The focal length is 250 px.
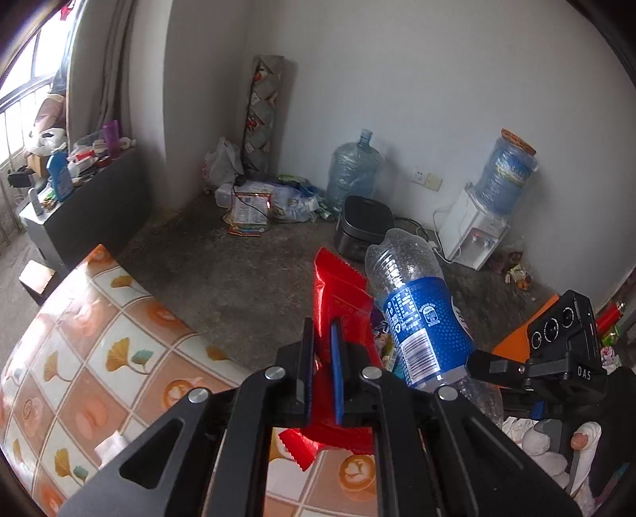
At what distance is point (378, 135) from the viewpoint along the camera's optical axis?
1156 mm

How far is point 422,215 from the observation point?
1.40 metres

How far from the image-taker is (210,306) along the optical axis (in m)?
0.80

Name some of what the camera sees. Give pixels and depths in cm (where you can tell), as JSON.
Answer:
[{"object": "water dispenser", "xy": [473, 235]}, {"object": "red wrapper", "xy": [342, 306], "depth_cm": 12.4}, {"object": "desk", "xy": [99, 350]}, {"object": "bottle", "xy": [417, 318]}]

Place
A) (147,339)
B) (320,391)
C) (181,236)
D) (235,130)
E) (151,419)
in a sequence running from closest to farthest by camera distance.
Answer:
(320,391) → (151,419) → (147,339) → (181,236) → (235,130)

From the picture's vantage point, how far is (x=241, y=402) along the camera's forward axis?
0.06 m

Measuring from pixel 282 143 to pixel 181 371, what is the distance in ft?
4.60

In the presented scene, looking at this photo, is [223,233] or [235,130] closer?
[223,233]

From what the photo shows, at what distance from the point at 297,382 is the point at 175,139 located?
121.8 cm

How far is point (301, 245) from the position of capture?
3.626 ft

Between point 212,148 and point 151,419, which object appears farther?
point 212,148

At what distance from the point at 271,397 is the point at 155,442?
0.04 metres

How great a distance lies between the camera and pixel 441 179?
1211 mm

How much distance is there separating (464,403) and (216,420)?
0.254 feet

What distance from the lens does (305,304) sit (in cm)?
89.2

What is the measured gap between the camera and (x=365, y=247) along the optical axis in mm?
1003

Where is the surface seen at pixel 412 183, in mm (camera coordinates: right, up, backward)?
(548, 490, -1286)

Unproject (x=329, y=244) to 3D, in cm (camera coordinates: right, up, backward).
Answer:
(5.2, 10.8, -114.4)
